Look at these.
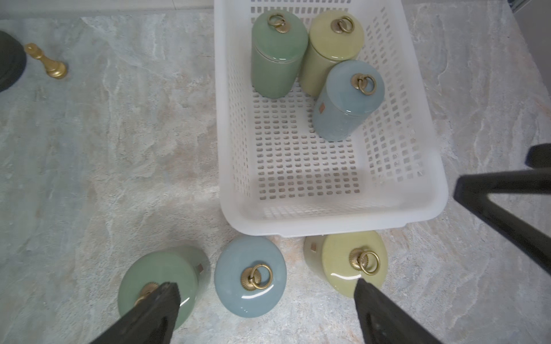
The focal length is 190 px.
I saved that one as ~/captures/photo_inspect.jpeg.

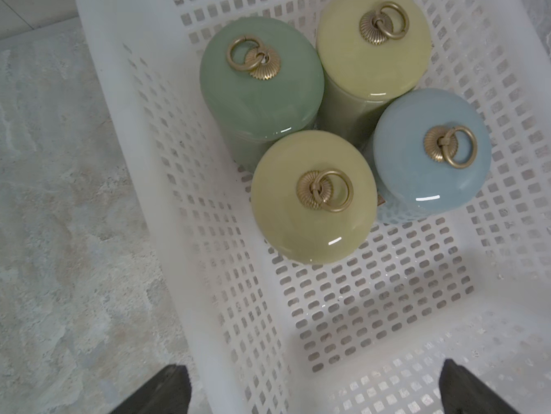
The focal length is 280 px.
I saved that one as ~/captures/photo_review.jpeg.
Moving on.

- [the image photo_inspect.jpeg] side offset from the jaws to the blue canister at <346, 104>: Right by 10.3 centimetres.
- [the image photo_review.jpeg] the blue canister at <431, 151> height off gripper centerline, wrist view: Up by 4.4 centimetres.
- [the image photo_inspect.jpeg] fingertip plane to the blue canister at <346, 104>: 20.4 centimetres.
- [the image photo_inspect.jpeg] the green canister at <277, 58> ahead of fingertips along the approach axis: 23.9 centimetres.
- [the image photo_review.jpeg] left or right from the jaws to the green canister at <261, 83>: Left.
